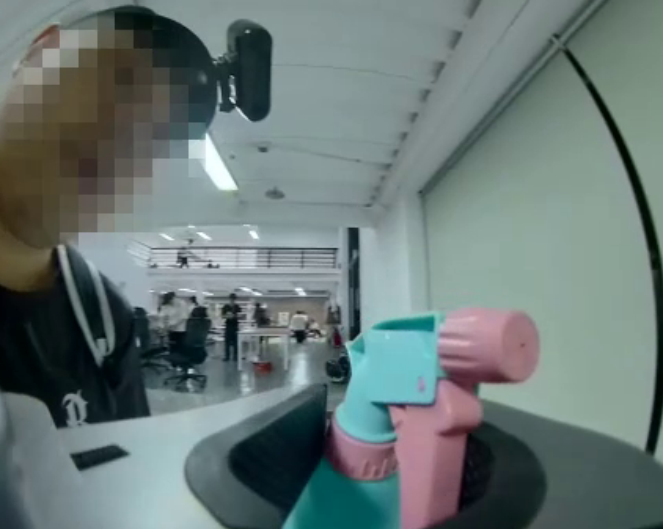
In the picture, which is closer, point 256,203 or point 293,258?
point 256,203

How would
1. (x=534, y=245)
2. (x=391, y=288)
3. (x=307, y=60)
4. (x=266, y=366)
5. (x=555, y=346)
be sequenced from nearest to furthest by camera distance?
(x=555, y=346) < (x=534, y=245) < (x=307, y=60) < (x=391, y=288) < (x=266, y=366)

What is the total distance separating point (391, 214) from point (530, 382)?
2.29 metres

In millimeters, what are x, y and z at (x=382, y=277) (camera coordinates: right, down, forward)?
(707, 175, 3226)

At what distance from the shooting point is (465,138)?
1.48 m

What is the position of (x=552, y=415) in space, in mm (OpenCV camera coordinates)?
(1038, 731, 718)

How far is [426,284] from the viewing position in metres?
2.20

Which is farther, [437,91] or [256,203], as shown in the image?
[256,203]

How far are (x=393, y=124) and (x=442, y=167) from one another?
1.864 feet

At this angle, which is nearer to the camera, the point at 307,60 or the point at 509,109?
the point at 509,109

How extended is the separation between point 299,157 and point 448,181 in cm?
149.7

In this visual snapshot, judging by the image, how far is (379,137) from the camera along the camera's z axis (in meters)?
2.02

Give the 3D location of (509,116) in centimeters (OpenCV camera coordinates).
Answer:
(102.0, -89.7, 103.7)

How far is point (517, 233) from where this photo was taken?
1.06 m

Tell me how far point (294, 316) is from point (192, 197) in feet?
13.19

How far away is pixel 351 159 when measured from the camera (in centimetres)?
238.2

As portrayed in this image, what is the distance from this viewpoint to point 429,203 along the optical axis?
7.139 ft

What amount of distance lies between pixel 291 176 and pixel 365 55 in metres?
1.67

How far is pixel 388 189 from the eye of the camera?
261.1cm

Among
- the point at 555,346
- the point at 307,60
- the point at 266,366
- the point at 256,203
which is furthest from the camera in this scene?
the point at 266,366

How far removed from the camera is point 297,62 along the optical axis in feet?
4.25

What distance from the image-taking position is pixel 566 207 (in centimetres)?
74.3

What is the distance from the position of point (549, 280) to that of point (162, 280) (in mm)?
6582
